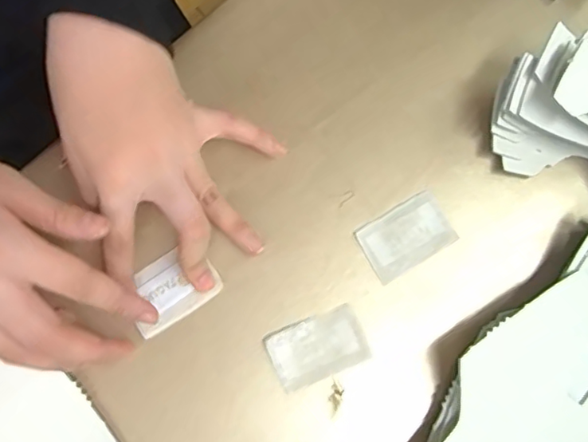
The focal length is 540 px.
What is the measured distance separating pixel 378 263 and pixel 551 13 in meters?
0.204

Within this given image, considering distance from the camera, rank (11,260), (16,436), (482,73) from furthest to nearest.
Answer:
(482,73) > (16,436) > (11,260)

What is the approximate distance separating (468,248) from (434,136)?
72 mm

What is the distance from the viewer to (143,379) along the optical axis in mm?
307

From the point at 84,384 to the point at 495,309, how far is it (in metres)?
0.240

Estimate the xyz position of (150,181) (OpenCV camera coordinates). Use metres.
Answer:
(-0.076, -0.021, 0.289)

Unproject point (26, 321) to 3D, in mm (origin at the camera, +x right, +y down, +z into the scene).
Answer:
(-130, 49, 264)

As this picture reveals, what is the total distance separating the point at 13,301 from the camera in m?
0.261

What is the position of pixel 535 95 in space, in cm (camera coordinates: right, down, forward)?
(13.7, -7.1, 30.8)

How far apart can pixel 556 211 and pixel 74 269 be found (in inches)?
11.01

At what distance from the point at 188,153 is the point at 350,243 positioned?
4.25 inches

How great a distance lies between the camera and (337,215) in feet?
1.079

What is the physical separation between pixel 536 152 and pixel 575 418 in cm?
15.4

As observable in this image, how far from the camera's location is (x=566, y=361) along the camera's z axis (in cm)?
30.0

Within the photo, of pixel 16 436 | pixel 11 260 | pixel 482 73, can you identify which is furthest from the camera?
pixel 482 73

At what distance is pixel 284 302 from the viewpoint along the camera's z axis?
31.9 centimetres

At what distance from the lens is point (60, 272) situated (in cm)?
26.6

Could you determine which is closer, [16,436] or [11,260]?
[11,260]

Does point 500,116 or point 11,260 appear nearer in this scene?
point 11,260

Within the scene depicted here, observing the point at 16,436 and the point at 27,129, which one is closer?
the point at 16,436

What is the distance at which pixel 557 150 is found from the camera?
331 mm

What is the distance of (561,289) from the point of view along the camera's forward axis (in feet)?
0.996

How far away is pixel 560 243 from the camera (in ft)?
1.092
